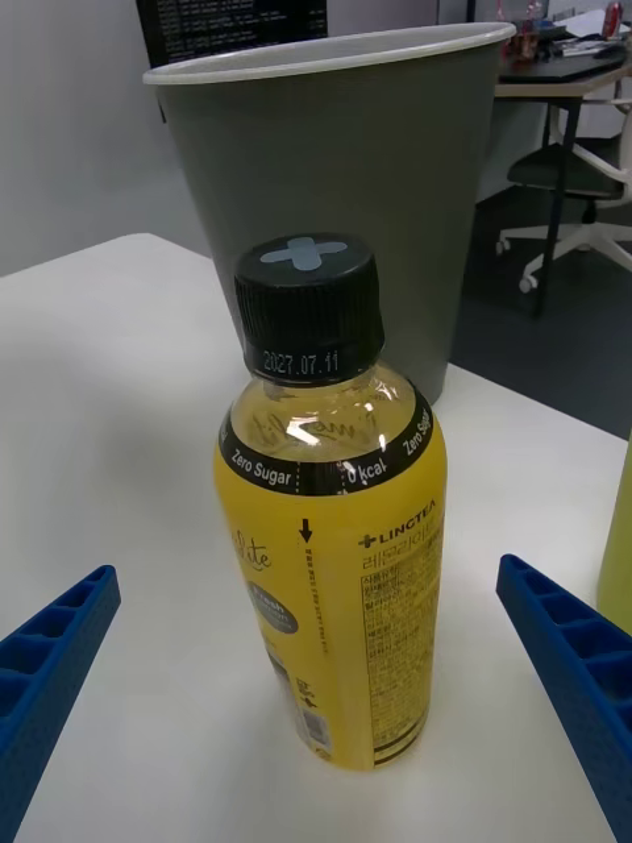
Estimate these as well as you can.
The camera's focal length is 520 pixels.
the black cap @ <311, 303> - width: 0.029 m
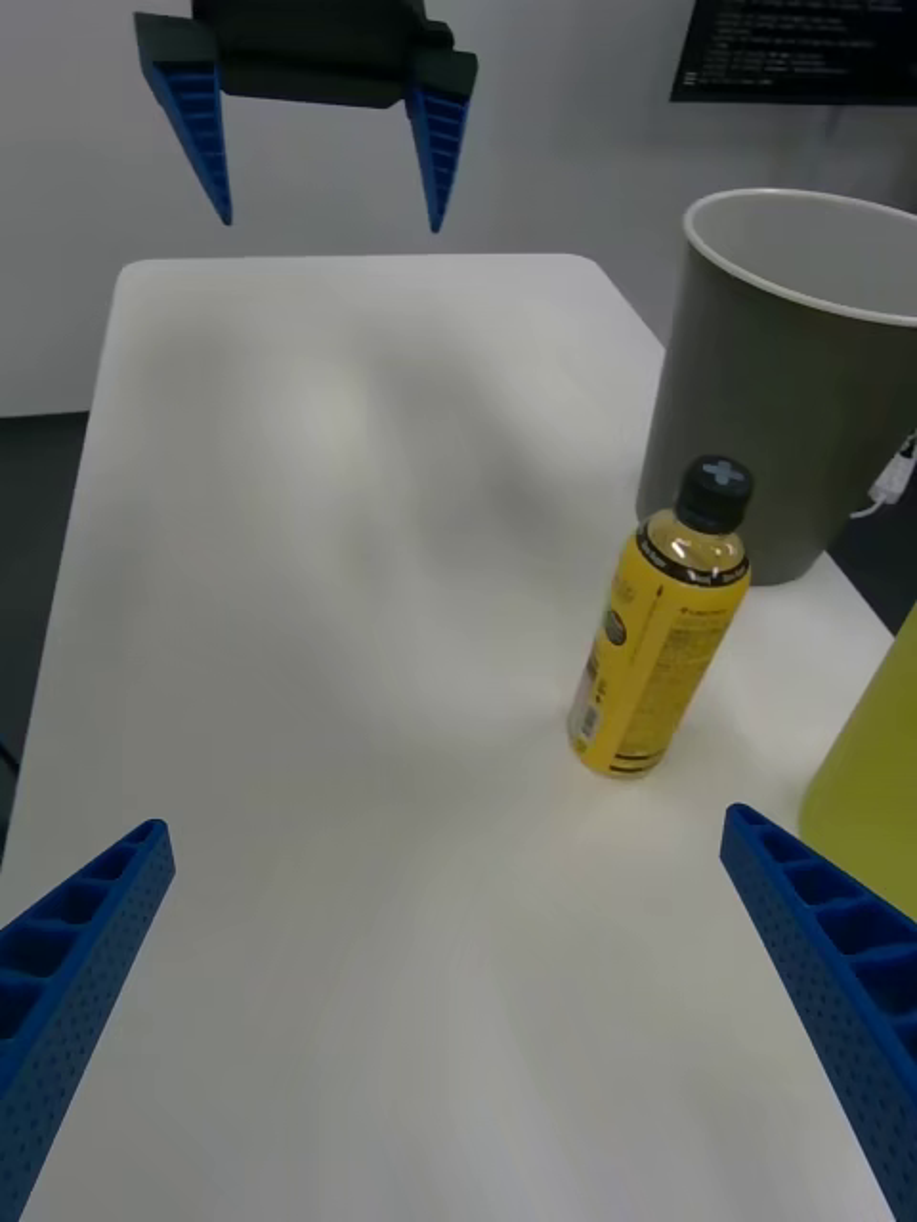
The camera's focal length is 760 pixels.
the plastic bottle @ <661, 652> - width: 0.057 m
